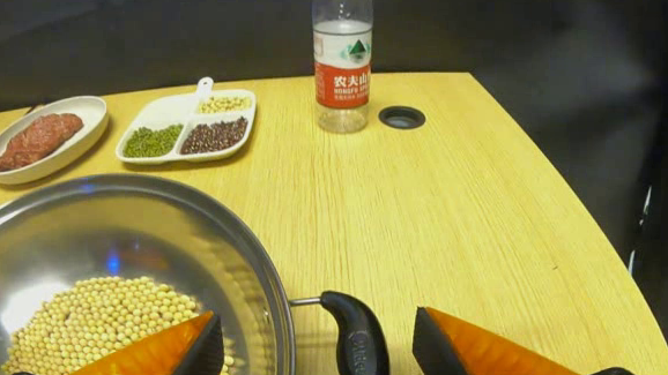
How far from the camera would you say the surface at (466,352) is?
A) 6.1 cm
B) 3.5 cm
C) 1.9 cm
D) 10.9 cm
D
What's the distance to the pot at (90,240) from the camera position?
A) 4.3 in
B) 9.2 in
B
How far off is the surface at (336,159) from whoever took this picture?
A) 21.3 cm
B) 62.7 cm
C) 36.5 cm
C
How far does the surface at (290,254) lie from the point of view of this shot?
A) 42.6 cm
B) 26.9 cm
B
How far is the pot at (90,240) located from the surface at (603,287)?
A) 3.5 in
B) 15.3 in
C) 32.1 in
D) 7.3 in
B
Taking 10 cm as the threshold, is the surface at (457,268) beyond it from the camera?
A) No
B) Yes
B
